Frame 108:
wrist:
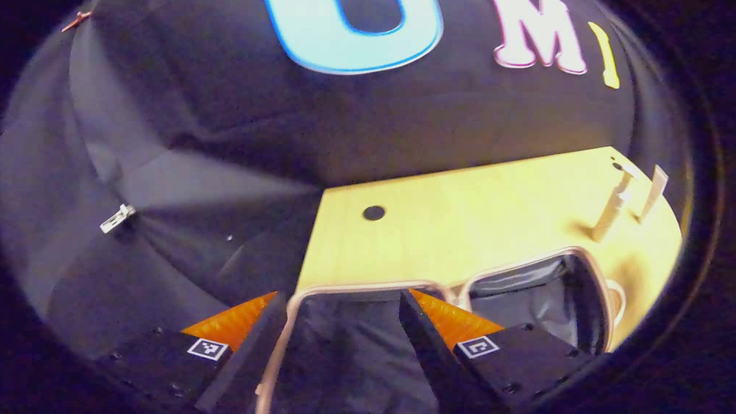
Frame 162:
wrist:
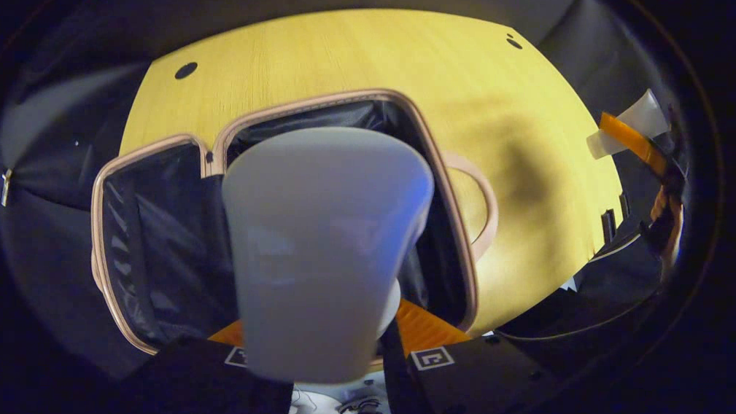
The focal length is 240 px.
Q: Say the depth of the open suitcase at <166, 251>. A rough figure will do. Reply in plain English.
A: Seen from the camera, the open suitcase at <166, 251> lies at a depth of 194 mm.
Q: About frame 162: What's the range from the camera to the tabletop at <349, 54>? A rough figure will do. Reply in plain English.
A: The tabletop at <349, 54> sits 314 mm from the camera.
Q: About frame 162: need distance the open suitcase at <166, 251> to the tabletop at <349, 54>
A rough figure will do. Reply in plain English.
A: In the real scene, the open suitcase at <166, 251> and the tabletop at <349, 54> are separated by 431 mm, point to point.
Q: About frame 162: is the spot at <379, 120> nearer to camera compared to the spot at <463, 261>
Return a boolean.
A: False
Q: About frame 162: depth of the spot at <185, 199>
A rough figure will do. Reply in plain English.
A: The camera's distance to the spot at <185, 199> comes out to 205 mm.
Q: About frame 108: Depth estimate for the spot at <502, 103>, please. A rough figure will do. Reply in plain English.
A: The camera is separated from the spot at <502, 103> by 394 mm.
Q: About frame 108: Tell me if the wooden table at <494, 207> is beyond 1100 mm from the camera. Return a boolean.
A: False
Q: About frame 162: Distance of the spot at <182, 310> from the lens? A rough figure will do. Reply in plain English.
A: The spot at <182, 310> has a depth from the camera of 182 mm.
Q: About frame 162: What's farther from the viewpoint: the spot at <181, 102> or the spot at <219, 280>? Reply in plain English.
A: Between the spot at <181, 102> and the spot at <219, 280>, the more distant from the lens is the spot at <181, 102>.
